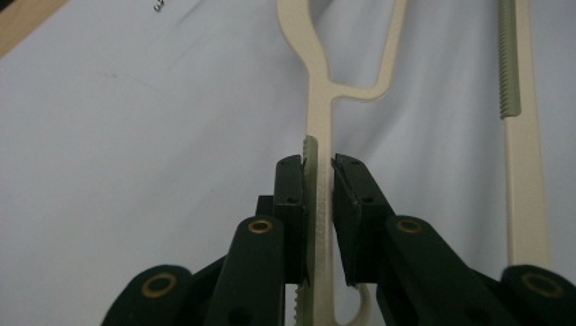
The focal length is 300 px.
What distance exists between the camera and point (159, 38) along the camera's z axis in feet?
0.692

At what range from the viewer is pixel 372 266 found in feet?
0.256

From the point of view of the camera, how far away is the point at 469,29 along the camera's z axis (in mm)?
172

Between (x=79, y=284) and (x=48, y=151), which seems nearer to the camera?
(x=79, y=284)

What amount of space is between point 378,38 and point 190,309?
0.584ft

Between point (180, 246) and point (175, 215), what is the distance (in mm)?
17

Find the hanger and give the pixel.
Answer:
(317,136)

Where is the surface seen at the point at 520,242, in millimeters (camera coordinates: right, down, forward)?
(67, 23, 84)

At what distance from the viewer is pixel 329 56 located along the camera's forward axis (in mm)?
182

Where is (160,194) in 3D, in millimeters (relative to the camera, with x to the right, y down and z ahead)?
(-73, 18, 168)

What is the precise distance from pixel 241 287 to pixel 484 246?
0.413 feet

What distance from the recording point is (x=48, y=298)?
157mm

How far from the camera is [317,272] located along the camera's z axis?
0.079 m

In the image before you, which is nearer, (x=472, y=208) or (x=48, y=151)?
(x=472, y=208)

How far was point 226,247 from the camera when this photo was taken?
0.151 meters

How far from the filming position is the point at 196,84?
0.626 feet

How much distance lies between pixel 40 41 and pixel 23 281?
182 mm

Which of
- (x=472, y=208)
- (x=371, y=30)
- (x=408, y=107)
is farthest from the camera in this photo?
(x=371, y=30)
